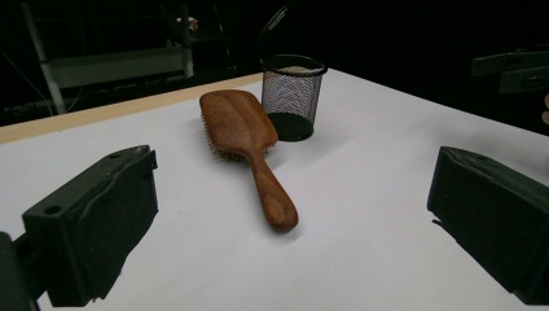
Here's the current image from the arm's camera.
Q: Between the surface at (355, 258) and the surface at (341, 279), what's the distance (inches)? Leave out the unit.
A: 1.0
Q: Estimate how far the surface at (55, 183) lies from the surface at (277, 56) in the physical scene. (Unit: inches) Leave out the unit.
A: 12.2
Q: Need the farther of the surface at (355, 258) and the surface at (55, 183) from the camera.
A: surface at (55, 183)
